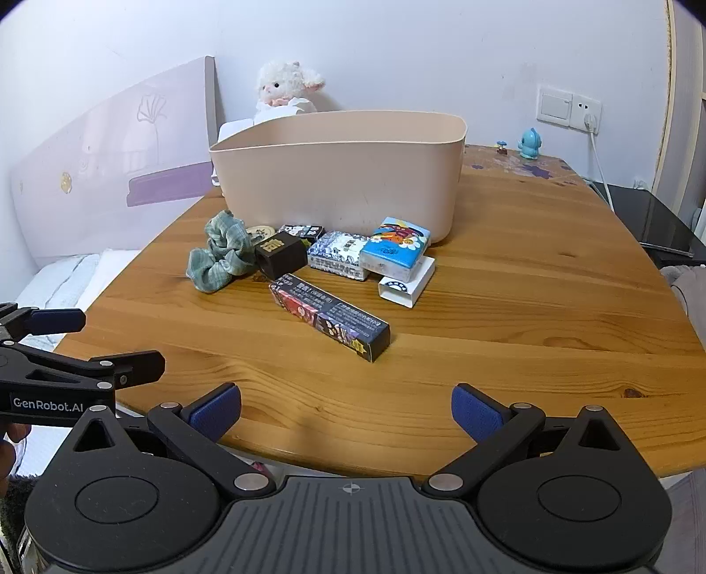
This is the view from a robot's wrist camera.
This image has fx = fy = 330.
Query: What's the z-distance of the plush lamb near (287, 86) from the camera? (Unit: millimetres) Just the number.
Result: 581
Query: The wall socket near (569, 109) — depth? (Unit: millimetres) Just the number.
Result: 547
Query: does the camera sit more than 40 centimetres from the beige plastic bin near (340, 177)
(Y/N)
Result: N
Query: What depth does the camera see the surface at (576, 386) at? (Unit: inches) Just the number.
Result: 8.2
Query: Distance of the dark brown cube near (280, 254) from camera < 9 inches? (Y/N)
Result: N
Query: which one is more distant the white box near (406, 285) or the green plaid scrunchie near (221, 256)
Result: green plaid scrunchie
